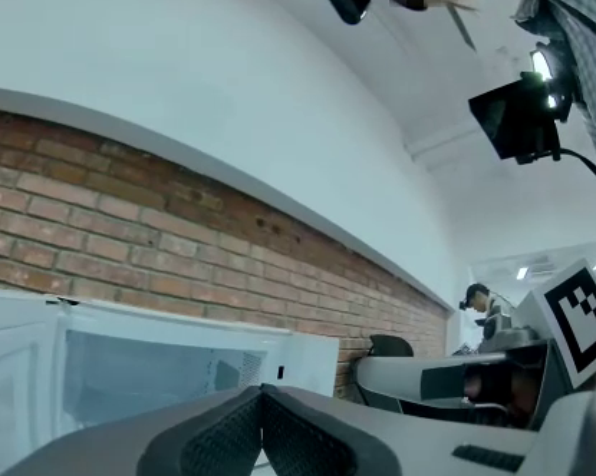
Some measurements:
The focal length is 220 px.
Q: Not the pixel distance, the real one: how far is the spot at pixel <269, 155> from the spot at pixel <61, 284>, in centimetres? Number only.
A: 70.0
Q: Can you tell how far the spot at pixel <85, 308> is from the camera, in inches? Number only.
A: 6.4
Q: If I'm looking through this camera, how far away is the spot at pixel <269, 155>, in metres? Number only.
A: 0.695
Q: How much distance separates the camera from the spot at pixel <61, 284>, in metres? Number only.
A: 0.321
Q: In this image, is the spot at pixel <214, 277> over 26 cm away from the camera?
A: yes
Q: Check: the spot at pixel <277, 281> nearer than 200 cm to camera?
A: yes
